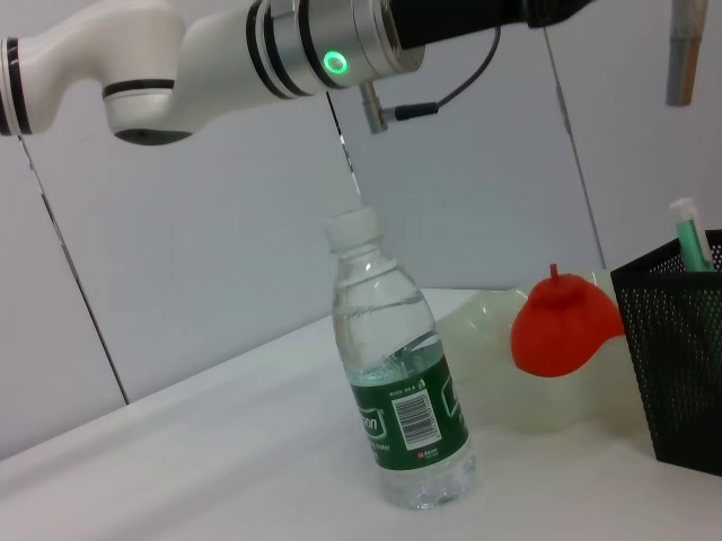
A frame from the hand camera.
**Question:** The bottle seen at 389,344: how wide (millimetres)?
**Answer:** 57 mm

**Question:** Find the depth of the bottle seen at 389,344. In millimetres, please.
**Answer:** 380 mm

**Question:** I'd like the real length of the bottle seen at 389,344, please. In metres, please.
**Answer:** 0.175 m

